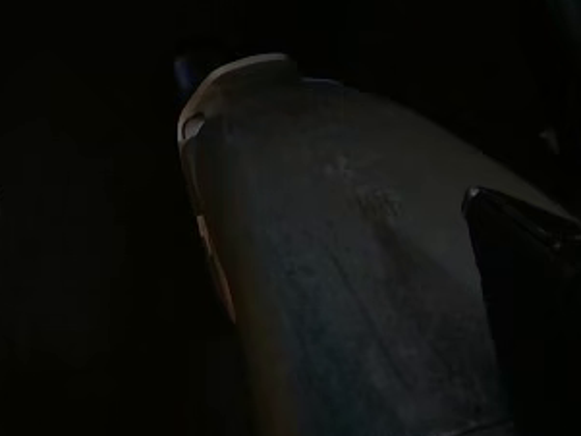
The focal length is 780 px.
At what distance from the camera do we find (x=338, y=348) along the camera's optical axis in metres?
0.119

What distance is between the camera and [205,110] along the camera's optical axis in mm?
281

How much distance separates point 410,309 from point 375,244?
16 mm

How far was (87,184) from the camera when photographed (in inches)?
23.84

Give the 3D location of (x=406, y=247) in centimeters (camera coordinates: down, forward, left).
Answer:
(0.5, 13.2, -1.8)

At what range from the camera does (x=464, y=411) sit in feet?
0.351

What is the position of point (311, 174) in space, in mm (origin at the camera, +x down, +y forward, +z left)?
(-9, 160, -4)

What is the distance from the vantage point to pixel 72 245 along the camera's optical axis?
0.620 m

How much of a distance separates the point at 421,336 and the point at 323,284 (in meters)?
0.019

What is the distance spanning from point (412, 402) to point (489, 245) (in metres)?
0.023

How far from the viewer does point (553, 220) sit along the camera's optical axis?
9.8 cm

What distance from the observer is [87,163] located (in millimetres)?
600

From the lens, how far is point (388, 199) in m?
0.146

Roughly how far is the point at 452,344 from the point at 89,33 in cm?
50.7

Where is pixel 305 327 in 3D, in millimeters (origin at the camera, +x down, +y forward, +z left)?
(17, 124, -2)

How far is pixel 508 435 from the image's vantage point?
0.104 metres

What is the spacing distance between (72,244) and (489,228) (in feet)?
1.814

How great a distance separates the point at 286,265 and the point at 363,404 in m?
0.033
